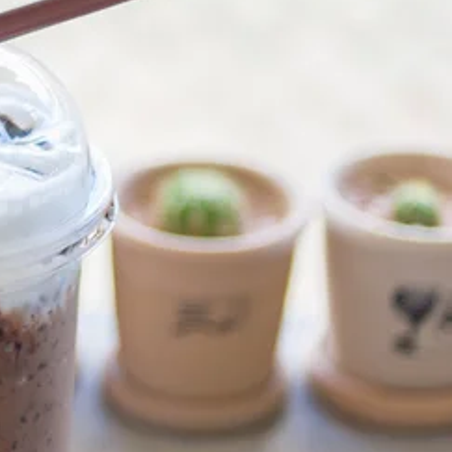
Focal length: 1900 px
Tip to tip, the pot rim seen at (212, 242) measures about 2.9 inches.
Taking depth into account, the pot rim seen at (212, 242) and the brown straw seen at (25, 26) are 8.3 inches apart.
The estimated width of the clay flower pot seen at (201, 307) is 2.5 inches.
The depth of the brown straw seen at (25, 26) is 21.1 inches.
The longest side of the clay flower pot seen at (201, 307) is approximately 4.1 inches.
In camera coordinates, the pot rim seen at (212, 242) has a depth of 28.6 inches.
